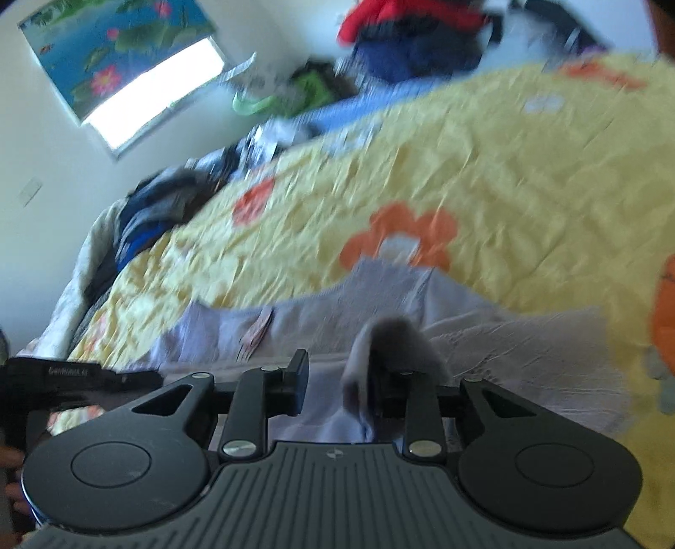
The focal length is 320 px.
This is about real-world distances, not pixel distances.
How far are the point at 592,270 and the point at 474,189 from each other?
0.399 ft

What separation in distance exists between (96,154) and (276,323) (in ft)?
6.821

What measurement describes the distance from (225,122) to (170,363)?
85.13 inches

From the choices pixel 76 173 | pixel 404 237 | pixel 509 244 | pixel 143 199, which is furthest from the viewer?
pixel 76 173

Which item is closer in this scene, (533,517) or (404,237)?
(533,517)

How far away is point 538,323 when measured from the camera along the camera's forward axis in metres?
0.122

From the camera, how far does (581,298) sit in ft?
0.426

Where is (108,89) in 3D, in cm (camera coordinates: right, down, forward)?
(-147.1, -120.9, 136.8)

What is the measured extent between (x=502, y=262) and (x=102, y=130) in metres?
2.264

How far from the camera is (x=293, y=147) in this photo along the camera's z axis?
64.9 cm

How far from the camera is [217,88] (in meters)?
1.886

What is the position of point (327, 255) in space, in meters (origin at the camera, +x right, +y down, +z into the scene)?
(-0.009, -0.016, 0.268)

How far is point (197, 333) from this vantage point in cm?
27.4

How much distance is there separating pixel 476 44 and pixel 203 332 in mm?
1480

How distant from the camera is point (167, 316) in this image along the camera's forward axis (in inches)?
13.79

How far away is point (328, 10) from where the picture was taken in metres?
1.671

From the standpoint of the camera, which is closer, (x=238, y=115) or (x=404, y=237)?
(x=404, y=237)

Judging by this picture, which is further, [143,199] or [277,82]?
[277,82]

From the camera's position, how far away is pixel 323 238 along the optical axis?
0.925 feet

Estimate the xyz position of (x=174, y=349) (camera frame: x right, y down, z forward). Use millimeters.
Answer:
(-161, 73, 277)

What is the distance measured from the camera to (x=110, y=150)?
1.519 m

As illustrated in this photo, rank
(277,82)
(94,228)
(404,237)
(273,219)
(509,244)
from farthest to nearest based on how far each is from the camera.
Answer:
(277,82) > (94,228) > (273,219) > (404,237) > (509,244)

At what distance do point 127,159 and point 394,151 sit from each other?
1.983 metres
